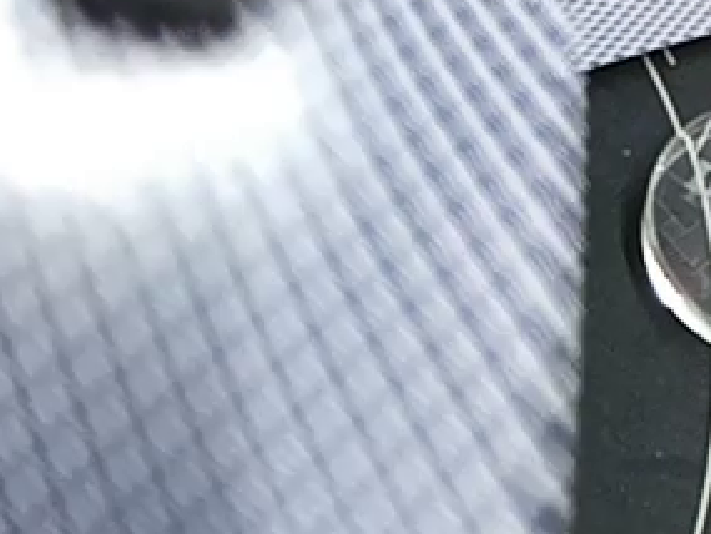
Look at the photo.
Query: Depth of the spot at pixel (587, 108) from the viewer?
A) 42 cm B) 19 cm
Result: B
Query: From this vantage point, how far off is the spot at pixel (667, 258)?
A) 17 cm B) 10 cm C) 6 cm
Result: A
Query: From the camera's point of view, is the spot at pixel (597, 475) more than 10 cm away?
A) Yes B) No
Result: A
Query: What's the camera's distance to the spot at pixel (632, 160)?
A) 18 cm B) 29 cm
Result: A
